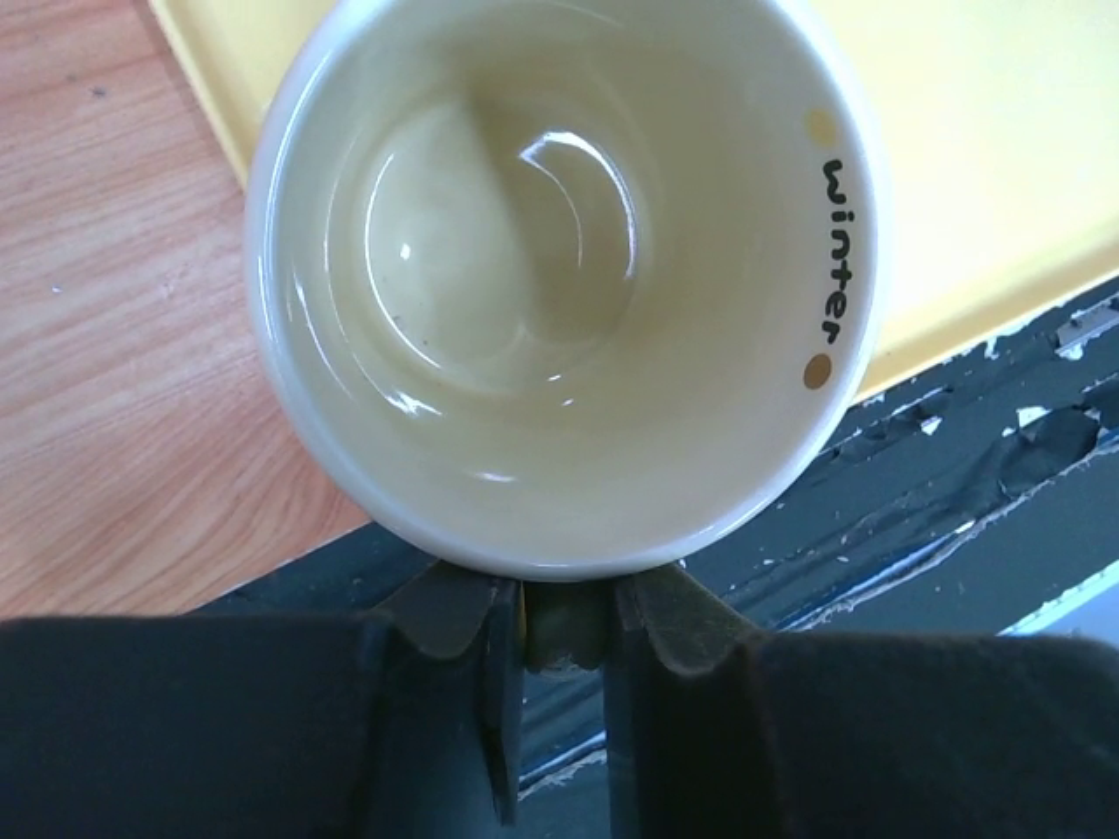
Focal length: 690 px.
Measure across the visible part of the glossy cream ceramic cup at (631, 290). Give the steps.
Real span ≈ 8.2 cm
Endpoints: (250, 290), (882, 290)
Apparent span = 882 − 250 = 632 px
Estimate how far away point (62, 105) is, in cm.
14.3
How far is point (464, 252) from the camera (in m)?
0.14
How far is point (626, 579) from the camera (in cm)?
9.6
